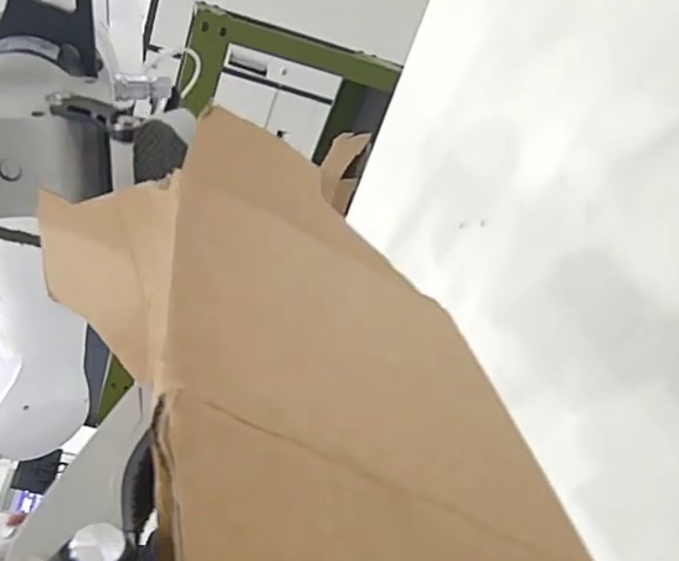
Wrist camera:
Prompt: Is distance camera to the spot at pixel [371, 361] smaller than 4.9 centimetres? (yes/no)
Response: no

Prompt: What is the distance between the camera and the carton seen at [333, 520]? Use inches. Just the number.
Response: 2.9

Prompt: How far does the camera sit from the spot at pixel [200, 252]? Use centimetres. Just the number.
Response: 10.6

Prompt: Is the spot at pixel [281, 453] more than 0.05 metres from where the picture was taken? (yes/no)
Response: yes

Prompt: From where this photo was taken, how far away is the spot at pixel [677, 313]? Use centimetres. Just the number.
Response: 25.9

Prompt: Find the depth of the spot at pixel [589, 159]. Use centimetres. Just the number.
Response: 32.9

